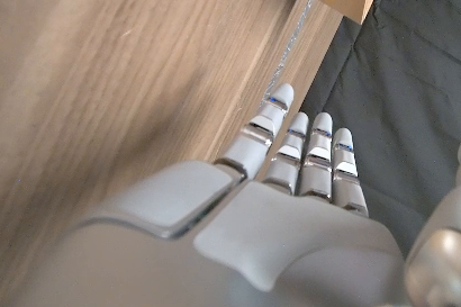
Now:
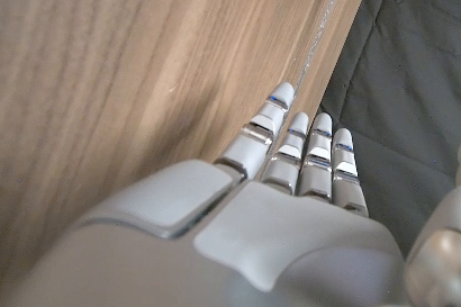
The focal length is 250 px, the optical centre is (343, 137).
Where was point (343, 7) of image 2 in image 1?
[314, 36]
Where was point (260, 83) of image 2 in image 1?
[183, 152]
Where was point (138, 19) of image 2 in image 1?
out of view
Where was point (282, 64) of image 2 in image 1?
[221, 120]
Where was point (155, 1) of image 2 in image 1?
out of view
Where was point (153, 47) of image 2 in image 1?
out of view
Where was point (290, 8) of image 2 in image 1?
[224, 65]
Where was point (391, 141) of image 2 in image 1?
[364, 174]
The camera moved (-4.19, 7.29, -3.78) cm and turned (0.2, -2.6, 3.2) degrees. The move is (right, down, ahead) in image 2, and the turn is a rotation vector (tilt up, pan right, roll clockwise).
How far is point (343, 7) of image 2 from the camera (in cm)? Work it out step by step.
Same point in image 1: (314, 36)
Lens distortion: small, but non-square pixels can throw off triangulation
Depth ≈ 49.2 cm
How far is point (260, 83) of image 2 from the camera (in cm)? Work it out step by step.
Same point in image 1: (183, 152)
Lens distortion: small, but non-square pixels can throw off triangulation
Depth ≈ 26.4 cm
